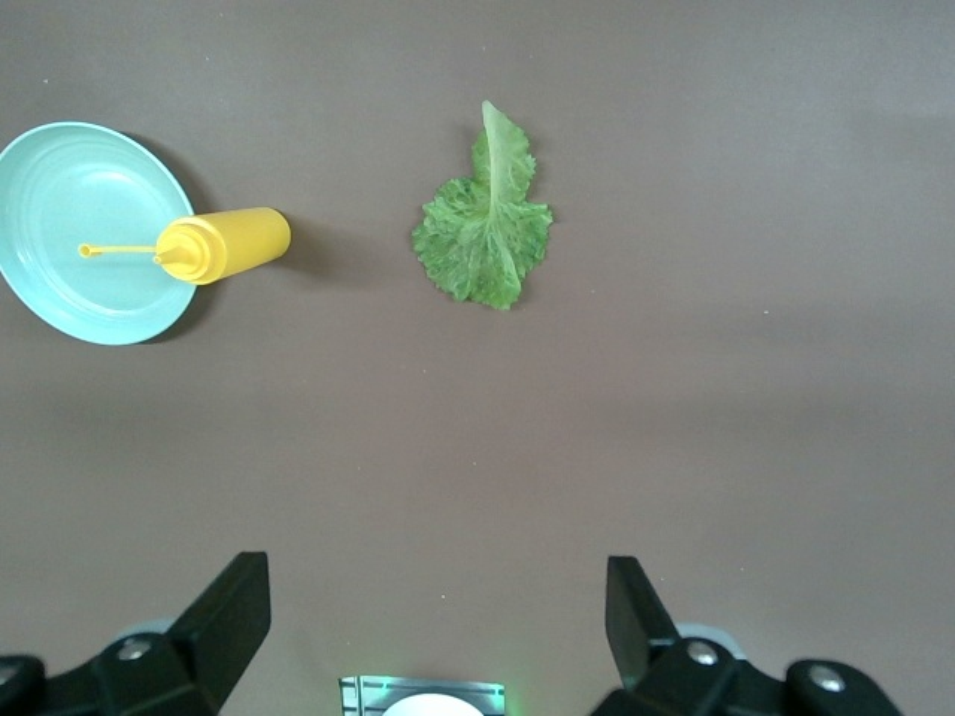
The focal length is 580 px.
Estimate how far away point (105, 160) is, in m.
0.512
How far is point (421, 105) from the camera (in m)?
0.496
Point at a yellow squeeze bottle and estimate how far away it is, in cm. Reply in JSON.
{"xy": [206, 246], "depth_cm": 39.4}
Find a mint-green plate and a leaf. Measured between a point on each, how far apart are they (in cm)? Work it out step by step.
Mint-green plate: pixel (78, 182), depth ≈ 52.3 cm
Leaf: pixel (479, 239), depth ≈ 51.4 cm
Offset in the image plane ≈ 37.1 cm
Depth offset = 52.3 - 51.4 = 0.9 cm
Straight-line distance = √(offset in the image plane² + depth offset²) = √(37.1² + 0.9²) = 37.1 cm
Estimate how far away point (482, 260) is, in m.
0.525
